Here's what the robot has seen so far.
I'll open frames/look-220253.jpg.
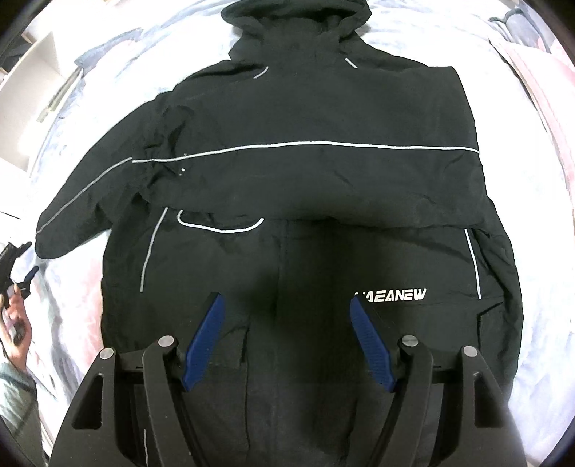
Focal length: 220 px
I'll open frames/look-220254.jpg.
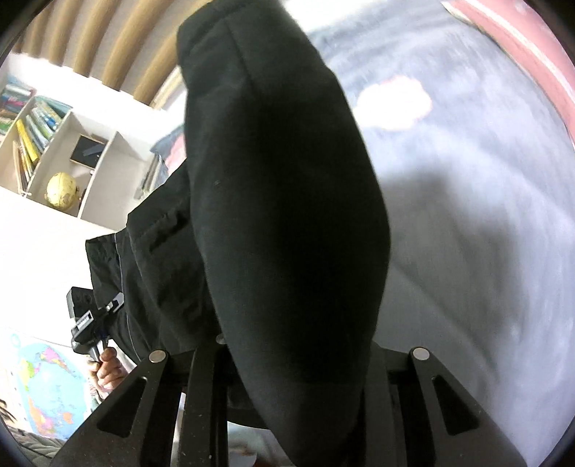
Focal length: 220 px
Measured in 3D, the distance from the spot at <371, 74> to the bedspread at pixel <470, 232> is 39 cm.
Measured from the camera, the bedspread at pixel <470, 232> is 22 cm away.
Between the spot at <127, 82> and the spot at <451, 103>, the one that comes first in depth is the spot at <451, 103>.
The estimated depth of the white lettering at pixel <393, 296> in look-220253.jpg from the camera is 18 cm.
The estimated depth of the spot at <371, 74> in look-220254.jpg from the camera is 38 cm.
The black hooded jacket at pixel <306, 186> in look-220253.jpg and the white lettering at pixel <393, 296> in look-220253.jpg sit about 13 cm from each other.
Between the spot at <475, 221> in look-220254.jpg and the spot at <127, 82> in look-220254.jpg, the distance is 120 cm.
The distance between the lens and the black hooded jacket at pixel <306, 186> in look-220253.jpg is 21 cm.
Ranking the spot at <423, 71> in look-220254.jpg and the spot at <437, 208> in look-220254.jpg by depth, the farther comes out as the spot at <423, 71> in look-220254.jpg.
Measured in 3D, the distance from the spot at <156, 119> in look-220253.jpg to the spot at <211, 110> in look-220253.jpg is 10 cm.
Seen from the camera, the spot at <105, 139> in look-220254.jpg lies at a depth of 96 cm.
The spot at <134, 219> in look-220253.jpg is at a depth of 23 cm.
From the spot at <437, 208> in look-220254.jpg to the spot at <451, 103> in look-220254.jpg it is 20 cm.
